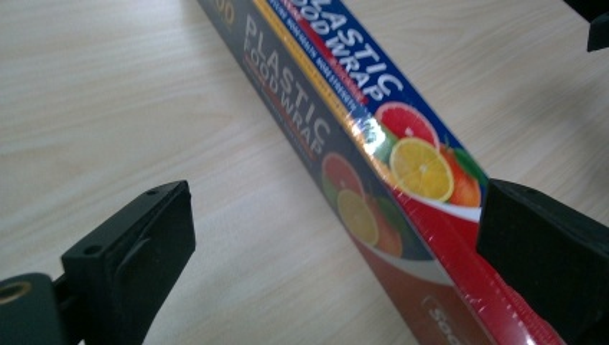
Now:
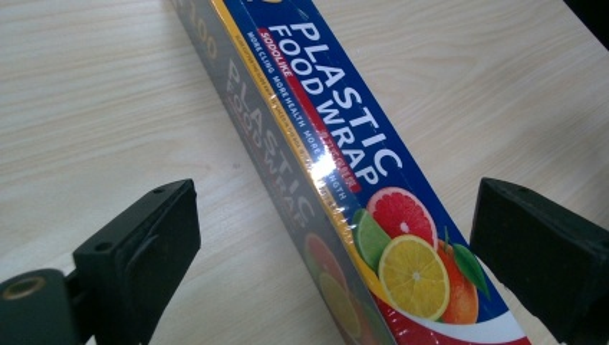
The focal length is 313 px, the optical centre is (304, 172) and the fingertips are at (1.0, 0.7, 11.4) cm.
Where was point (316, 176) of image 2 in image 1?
[329, 94]
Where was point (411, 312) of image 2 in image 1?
[421, 195]
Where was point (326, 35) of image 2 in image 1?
out of view
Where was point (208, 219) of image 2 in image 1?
[233, 158]
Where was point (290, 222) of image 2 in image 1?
[307, 155]
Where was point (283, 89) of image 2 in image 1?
[296, 29]
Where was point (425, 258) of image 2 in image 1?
[430, 155]
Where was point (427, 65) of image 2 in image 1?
[419, 35]
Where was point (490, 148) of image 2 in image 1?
[483, 102]
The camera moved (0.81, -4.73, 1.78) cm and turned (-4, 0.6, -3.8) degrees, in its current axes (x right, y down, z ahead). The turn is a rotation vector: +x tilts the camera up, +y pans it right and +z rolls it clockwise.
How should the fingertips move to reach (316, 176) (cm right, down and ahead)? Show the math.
Match in image 1: (329, 94)
Lens distortion: small
Without the rotation = (329, 94) rotated by (4, -0.6, 3.8) degrees = (332, 72)
Shift in y = 72 - 176 = -104 px
Pixels from centre = 72 - 172 = -100 px
Depth = (focal length · move down - pixels from centre · move ahead) / shift = (313 · (-4.73) - (-100) · 1.78) / (-104) = (-1480.49 - (-178)) / (-104) = -1302.49 / (-104) = 12.5 cm
Right of the camera = (x - centre x) · depth / focal length = (316 - 304) · 12.5 / 313 = 0.5 cm
Down from the camera = (y - centre y) · depth / focal length = (176 - 172) · 12.5 / 313 = 0.2 cm
From the fingertips = (right, down, depth) - fingertips = (0.5, 0.2, 12.5) - (1.0, 0.7, 11.4) = (-0.5, -0.5, 1.1) cm
Between the fingers? maybe
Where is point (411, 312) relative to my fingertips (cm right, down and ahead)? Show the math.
Match in image 1: (421, 195)
Lens distortion: small
Without the rotation = (421, 195) rotated by (4, -0.6, 3.8) degrees = (416, 181)
Shift in y = 181 - 312 = -131 px
Pixels from centre = 181 - 172 = 9 px
Depth = (focal length · move down - pixels from centre · move ahead) / shift = (313 · (-4.73) - 9 · 1.78) / (-131) = (-1480.49 - 16.02) / (-131) = -1496.51 / (-131) = 11.4 cm
Right of the camera = (x - centre x) · depth / focal length = (411 - 304) · 11.4 / 313 = 3.9 cm
Down from the camera = (y - centre y) · depth / focal length = (312 - 172) · 11.4 / 313 = 5.1 cm
From the fingertips = (right, down, depth) - fingertips = (3.9, 5.1, 11.4) - (1.0, 0.7, 11.4) = (2.9, 4.4, 0.0) cm
Between the fingers? no
